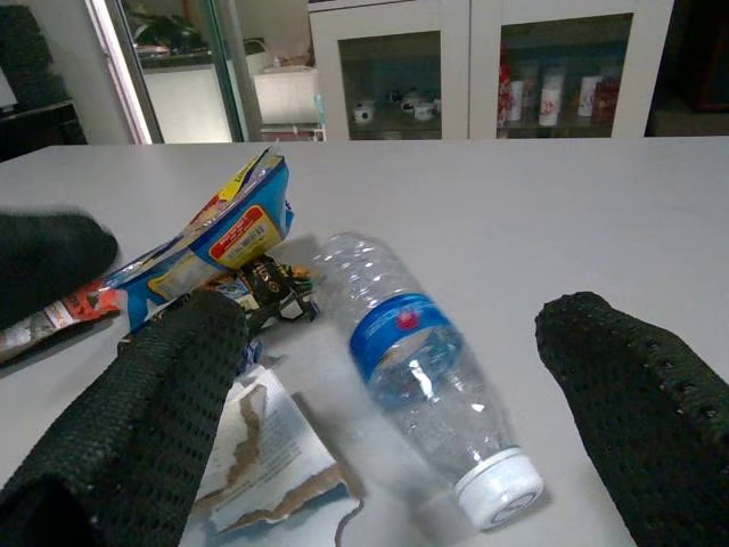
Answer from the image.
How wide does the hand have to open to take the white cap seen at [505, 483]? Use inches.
Somewhere near 1.2 inches.

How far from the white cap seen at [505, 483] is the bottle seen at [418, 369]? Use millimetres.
approx 56 millimetres

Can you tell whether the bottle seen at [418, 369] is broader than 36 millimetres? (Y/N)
Y

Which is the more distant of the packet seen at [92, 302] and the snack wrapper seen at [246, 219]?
I'd go with the packet.

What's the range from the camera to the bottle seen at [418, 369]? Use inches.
The camera is 7.8 inches from the bottle seen at [418, 369].

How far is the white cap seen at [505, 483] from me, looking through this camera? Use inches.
Approximately 6.4 inches.

